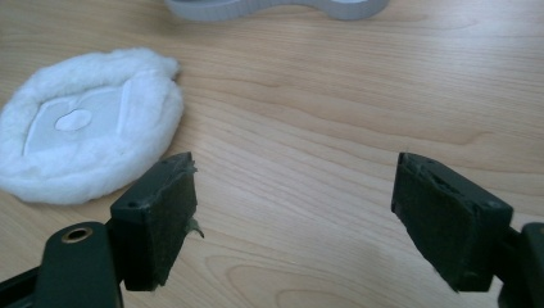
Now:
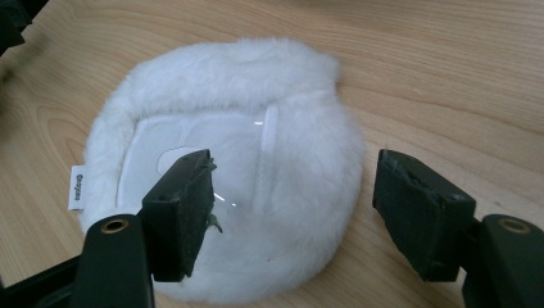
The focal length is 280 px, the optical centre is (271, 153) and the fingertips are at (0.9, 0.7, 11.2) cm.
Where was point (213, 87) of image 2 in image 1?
[93, 73]
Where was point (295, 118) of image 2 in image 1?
[139, 83]
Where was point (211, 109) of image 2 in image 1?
[92, 88]
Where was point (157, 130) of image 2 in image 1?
[56, 107]
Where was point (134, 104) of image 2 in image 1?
[38, 91]
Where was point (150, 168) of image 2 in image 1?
[50, 129]
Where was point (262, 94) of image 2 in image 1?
[121, 73]
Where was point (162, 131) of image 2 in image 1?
[59, 107]
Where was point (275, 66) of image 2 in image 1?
[129, 58]
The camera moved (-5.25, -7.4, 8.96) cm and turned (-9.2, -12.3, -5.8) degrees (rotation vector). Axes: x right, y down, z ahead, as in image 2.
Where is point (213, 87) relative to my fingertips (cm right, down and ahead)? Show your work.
Match in image 1: (93, 73)
Lens distortion: small
With the camera's turn undone = (93, 73) rotated by (9.2, 12.3, 5.8) degrees = (171, 18)
Shift in y = 18 − 87 = -69 px
Pixels from centre = 18 − 153 = -135 px
Depth = (focal length × move down − pixels from centre × move ahead) / shift = (280 × (-7.4) − (-135) × 8.96) / (-69) = (-2072 − (-1209.6)) / (-69) = -862.4 / (-69) = 12.5 cm
Right of the camera = (x − centre x) × depth / focal length = (213 − 271) × 12.5 / 280 = -2.6 cm
Down from the camera = (y − centre y) × depth / focal length = (87 − 153) × 12.5 / 280 = -2.9 cm
From the fingertips = (right, down, depth) − fingertips = (-2.6, -2.9, 12.5) − (0.9, 0.7, 11.2) = (-3.5, -3.6, 1.3) cm
Between the fingers? no
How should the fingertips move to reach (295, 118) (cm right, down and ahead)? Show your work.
Match in image 1: (139, 83)
Lens distortion: small
With the camera's turn undone = (139, 83) rotated by (9.2, 12.3, 5.8) degrees = (211, 30)
Shift in y = 30 − 118 = -88 px
Pixels from centre = 30 − 153 = -123 px
Depth = (focal length × move down − pixels from centre × move ahead) / shift = (280 × (-7.4) − (-123) × 8.96) / (-88) = (-2072 − (-1102.08)) / (-88) = -969.92 / (-88) = 11.0 cm
Right of the camera = (x − centre x) × depth / focal length = (295 − 271) × 11.0 / 280 = 0.9 cm
Down from the camera = (y − centre y) × depth / focal length = (118 − 153) × 11.0 / 280 = -1.4 cm
From the fingertips = (right, down, depth) − fingertips = (0.9, -1.4, 11.0) − (0.9, 0.7, 11.2) = (0.0, -2.1, -0.2) cm
Between the fingers? no
